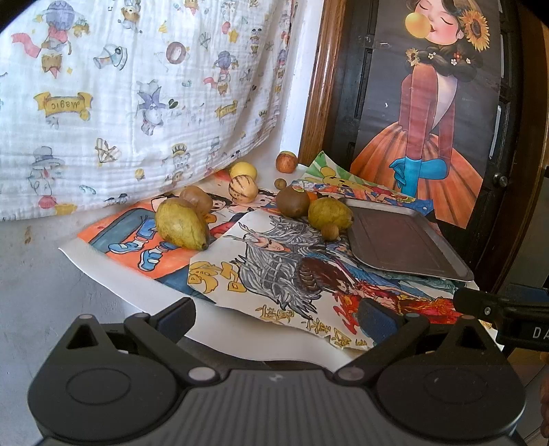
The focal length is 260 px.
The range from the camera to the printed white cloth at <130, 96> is twenty-three centimetres.
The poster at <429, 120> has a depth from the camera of eighty-one centimetres.
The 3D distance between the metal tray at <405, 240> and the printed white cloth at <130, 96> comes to forty-eight centimetres.
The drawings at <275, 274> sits twenty-five centimetres from the camera.
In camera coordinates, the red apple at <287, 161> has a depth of seventy-three centimetres.
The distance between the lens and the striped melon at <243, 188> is forty-three centimetres.
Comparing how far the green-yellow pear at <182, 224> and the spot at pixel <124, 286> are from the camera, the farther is the green-yellow pear at <182, 224>.
